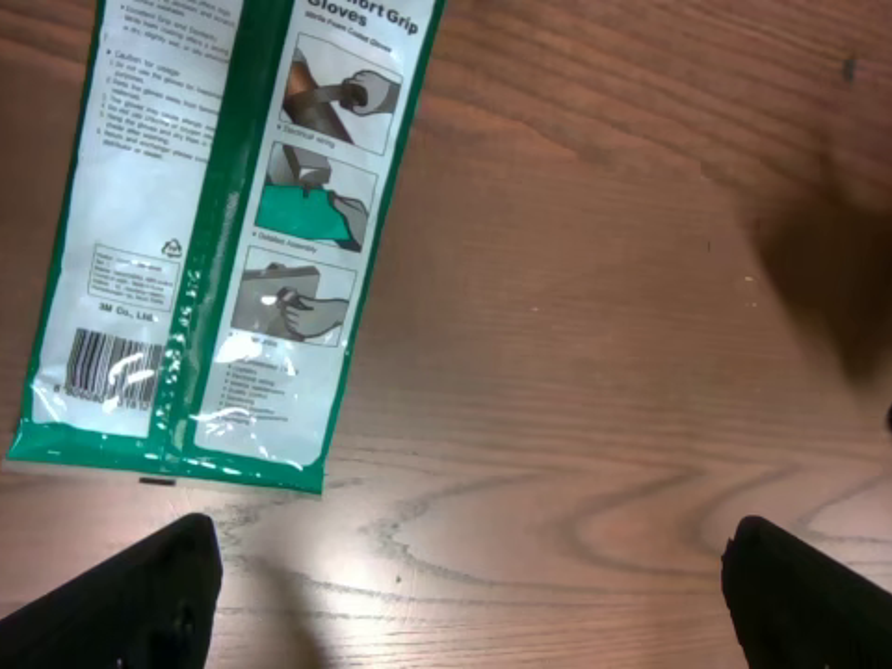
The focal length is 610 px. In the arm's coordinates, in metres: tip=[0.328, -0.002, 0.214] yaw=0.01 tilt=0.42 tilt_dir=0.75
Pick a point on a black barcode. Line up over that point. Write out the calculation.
Black barcode: at (106, 363)
Spot straight below the gripper: (328, 331)
Offset right in the picture ≈ -0.097 m
Offset up in the picture ≈ -0.011 m
Picture right, in the arm's axes = (cos(yaw), sin(yaw)) = (cos(0.01), sin(0.01)) = (1.000, 0.010)
Picture up, in the arm's axes = (-sin(yaw), cos(yaw)) = (-0.010, 1.000)
Move = offset right · picture right + offset up · picture up = -0.097 · (1.000, 0.010) + (-0.011) · (-0.010, 1.000) = (-0.097, -0.012) m
Goal = tip + move = (0.328, -0.002) + (-0.097, -0.012) = (0.231, -0.014) m
Distance to move = √((-0.097)² + (-0.012)²) = 0.098 m
Already lined up (within 0.02 m)? 0.098 ≥ 0.02, so no
